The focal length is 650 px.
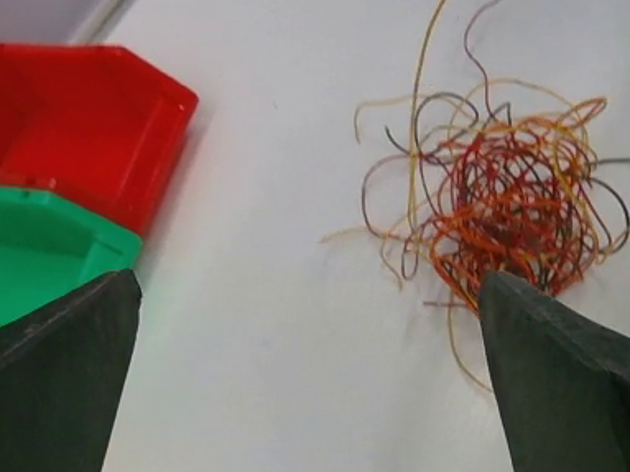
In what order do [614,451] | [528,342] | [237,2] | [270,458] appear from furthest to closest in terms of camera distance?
1. [237,2]
2. [270,458]
3. [528,342]
4. [614,451]

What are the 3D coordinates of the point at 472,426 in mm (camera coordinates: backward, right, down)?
(-354, 87, 104)

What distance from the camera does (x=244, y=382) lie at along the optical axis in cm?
39.8

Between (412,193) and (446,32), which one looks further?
(446,32)

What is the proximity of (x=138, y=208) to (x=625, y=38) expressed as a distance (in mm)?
361

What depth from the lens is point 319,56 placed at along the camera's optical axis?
20.01 inches

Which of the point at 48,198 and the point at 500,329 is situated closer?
the point at 500,329

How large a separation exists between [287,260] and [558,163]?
7.15 inches

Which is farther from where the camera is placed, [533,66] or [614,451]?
[533,66]

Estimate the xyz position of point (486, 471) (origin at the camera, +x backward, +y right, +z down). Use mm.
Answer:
(-342, 91, 124)

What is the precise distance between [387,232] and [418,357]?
86 millimetres

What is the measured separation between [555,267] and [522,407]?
0.260 meters

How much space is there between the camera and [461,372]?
368 mm

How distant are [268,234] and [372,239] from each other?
7.3 centimetres

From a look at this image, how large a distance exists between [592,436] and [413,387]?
292 mm

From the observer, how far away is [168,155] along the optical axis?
0.462 m

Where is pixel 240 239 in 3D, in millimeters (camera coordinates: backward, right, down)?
(-447, -51, 2)

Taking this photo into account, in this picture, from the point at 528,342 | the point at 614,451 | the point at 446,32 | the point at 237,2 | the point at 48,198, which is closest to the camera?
the point at 614,451

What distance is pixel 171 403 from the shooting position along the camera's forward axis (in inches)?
15.88

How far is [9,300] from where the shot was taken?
465 mm

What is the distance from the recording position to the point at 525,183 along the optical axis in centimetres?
37.4

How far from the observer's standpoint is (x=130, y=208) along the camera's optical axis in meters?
0.434

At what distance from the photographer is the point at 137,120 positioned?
19.94 inches
